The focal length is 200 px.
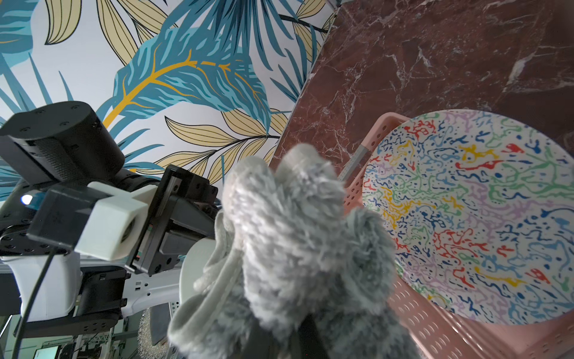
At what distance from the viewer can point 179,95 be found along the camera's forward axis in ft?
1.842

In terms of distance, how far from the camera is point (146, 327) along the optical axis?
0.794 meters

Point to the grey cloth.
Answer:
(295, 248)

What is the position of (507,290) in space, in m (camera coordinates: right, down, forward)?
(0.255, 0.120, 0.228)

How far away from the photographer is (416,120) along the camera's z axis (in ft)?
0.942

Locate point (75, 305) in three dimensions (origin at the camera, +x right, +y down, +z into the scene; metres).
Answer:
(-0.350, 0.204, 0.341)

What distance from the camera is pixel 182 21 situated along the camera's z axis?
0.500m

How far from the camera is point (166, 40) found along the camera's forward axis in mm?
499

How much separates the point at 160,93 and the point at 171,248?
0.494 meters

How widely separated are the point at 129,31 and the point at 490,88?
70.8 cm

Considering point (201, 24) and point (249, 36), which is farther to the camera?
point (249, 36)

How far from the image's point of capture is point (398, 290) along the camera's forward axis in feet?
1.013

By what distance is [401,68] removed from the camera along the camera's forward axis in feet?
1.379

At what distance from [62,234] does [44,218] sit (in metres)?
0.012

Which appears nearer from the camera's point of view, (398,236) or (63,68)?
(398,236)

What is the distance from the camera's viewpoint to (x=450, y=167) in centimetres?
26.3

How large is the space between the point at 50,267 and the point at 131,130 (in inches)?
14.47

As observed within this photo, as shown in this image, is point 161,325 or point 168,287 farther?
point 161,325
